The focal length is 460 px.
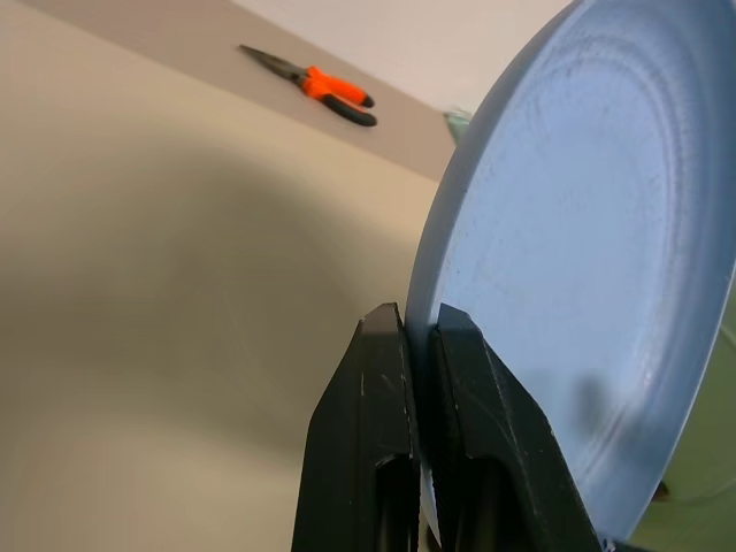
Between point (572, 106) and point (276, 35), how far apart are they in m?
0.505

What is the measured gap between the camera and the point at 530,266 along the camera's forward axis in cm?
13.4

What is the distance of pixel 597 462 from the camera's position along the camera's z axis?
19.1 centimetres

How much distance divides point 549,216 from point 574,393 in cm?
8.6

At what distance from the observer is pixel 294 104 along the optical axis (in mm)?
467

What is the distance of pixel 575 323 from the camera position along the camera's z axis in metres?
0.165

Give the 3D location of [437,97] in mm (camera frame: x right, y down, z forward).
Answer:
(103, -269, 670)

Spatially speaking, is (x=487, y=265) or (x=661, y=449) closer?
(x=487, y=265)

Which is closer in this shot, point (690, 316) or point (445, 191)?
point (445, 191)

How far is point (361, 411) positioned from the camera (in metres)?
0.066

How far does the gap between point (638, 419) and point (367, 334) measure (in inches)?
7.19

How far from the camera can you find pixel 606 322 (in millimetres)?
185

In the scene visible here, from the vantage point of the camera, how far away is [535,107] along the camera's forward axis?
0.118 m

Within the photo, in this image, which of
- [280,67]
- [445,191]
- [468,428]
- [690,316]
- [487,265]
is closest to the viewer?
[468,428]

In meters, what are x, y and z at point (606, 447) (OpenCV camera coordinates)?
(0.104, 0.074, 0.195)

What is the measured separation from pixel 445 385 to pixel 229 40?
1.655 feet

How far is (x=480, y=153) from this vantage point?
0.082 meters

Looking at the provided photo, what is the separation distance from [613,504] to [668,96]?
161mm

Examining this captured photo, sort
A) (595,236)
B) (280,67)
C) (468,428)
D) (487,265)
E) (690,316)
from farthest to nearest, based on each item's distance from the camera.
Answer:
1. (280,67)
2. (690,316)
3. (595,236)
4. (487,265)
5. (468,428)

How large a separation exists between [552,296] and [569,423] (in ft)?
0.226

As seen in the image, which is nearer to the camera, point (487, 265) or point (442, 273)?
point (442, 273)

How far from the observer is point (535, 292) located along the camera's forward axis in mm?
139

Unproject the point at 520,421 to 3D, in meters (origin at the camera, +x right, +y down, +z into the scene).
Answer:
(0.022, 0.021, 0.065)
